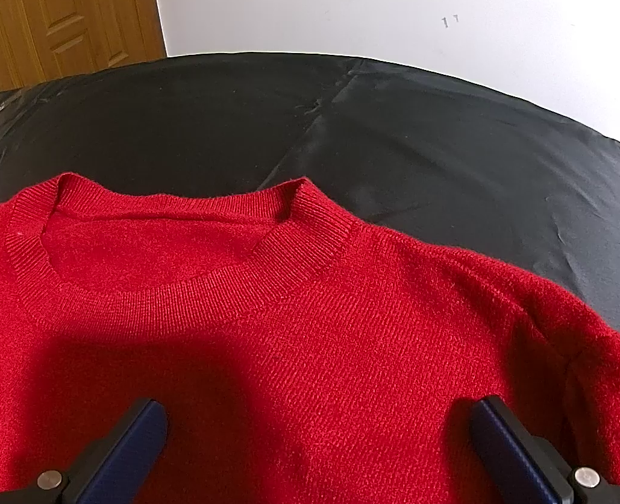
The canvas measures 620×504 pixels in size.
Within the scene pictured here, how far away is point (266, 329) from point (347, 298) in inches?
1.20

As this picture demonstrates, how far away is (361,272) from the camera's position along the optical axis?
13.5cm

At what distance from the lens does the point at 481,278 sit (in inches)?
4.96

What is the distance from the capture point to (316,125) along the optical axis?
8.50 inches

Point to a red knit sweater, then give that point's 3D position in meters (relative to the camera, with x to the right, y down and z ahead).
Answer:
(311, 349), at (0.001, 0.031, 0.114)

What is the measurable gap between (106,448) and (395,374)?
86 millimetres

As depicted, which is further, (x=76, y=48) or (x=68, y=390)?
(x=76, y=48)

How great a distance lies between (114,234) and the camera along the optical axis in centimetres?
14.4

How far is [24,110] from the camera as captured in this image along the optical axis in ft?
0.970

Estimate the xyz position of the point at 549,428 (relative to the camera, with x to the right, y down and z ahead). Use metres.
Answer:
(0.081, 0.057, 0.095)

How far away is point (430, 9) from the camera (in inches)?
42.60

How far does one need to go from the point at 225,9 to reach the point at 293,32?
12.61 inches

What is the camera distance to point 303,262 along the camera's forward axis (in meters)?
0.136

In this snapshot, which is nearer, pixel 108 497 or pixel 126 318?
pixel 108 497

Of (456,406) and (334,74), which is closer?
(456,406)

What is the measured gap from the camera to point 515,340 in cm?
11.4

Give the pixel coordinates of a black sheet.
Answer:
(431,138)

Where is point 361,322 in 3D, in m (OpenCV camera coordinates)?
(0.017, 0.023, 0.122)

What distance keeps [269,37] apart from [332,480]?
1592 mm
